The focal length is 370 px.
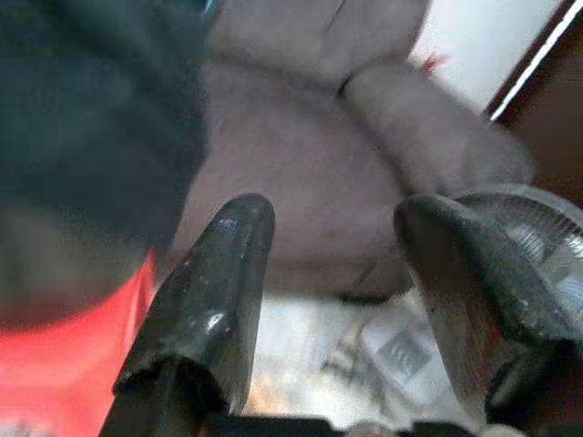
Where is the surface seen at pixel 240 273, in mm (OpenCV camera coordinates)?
(-9, 10, 63)

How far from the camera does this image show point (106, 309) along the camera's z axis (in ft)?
1.222

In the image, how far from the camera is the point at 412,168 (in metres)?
0.814

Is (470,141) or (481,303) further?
(470,141)

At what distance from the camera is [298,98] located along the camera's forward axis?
3.104 ft

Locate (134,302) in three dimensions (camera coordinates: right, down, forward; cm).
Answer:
(-16.8, 9.4, 39.5)

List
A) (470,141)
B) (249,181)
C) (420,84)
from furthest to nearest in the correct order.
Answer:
(420,84), (470,141), (249,181)

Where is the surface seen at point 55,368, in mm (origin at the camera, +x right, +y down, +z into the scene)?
(-215, 139, 335)

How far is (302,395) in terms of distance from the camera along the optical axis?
834 mm

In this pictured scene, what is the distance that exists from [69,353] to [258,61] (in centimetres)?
84.0

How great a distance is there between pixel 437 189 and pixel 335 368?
493mm

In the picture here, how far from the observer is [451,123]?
847mm

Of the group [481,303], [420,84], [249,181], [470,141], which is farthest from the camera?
[420,84]

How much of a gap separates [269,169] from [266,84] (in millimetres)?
322

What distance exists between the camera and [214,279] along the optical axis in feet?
0.201

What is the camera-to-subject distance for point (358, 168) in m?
0.816

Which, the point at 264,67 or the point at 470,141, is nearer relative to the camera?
the point at 470,141

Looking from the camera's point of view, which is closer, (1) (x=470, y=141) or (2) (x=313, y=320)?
(1) (x=470, y=141)

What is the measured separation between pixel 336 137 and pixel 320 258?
285 mm

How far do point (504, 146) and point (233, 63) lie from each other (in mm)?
689

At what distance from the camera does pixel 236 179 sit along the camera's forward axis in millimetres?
668

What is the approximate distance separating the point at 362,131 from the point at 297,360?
1.924ft

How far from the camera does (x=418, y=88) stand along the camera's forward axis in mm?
948
